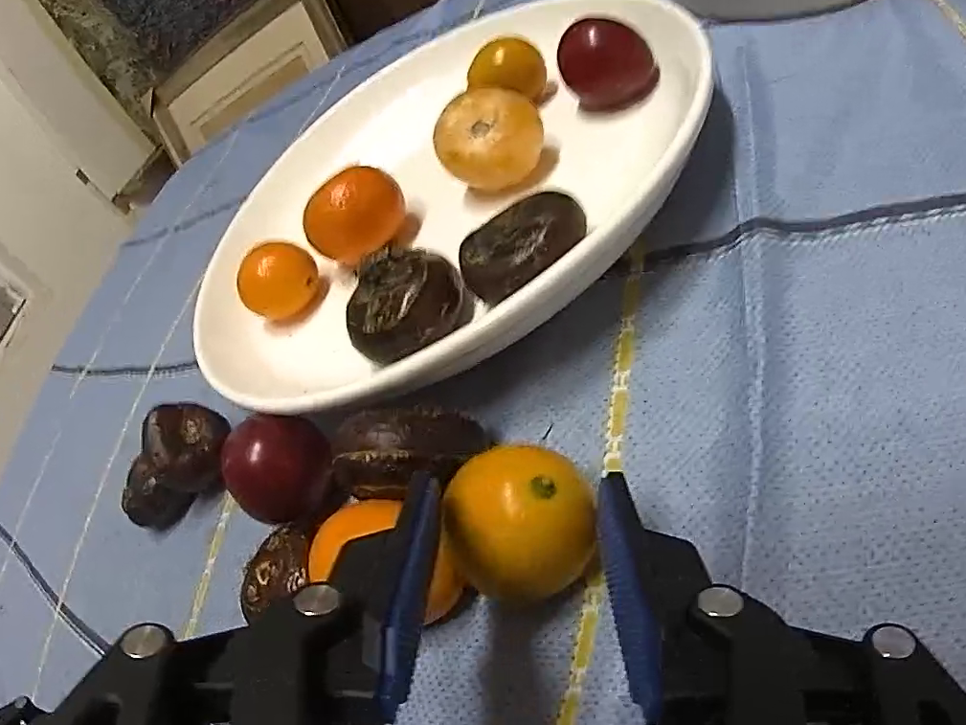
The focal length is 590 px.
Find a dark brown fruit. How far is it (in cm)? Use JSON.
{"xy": [543, 226], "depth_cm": 16.7}
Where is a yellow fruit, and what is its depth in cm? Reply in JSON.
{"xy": [516, 511], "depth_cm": 11.9}
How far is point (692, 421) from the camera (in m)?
0.15
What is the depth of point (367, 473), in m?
0.15
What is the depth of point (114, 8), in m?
1.13
